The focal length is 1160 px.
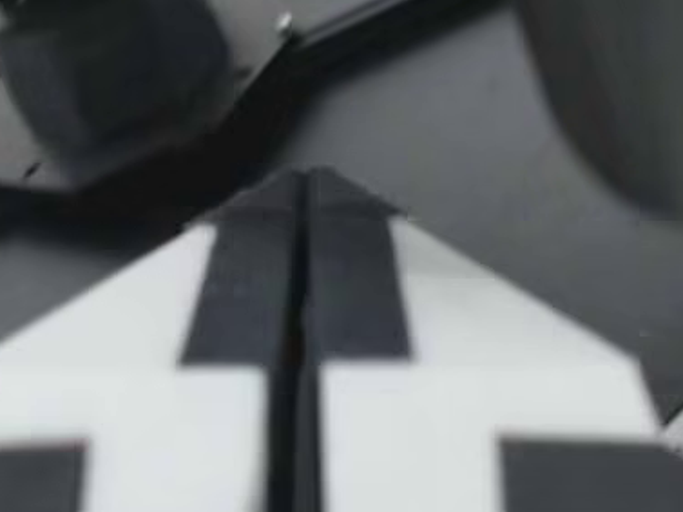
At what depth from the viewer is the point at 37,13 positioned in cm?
56.7

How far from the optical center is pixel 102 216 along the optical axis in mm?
601

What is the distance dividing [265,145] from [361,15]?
99 millimetres

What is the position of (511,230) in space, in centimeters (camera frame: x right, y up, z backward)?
(7.2, 1.1, -49.2)

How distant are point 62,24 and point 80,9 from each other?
1.2 centimetres

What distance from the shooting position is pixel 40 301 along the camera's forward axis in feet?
1.87

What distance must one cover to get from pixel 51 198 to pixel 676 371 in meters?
0.34

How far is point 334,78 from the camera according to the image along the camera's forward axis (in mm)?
630

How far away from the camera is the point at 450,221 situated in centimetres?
51.0

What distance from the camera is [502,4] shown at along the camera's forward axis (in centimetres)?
62.5

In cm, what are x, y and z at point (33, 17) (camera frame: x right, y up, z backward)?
(-15.4, 12.0, -56.7)

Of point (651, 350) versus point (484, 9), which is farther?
point (484, 9)

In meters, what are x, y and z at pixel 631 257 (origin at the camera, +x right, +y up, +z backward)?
(0.112, -0.001, -0.455)

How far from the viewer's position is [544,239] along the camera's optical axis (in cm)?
48.0

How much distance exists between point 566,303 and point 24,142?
32.6cm

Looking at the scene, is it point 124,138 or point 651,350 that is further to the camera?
point 124,138

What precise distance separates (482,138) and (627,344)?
0.15 meters

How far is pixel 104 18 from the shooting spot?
1.852 ft

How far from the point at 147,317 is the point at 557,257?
0.40 metres

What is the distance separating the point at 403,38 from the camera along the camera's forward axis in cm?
63.6
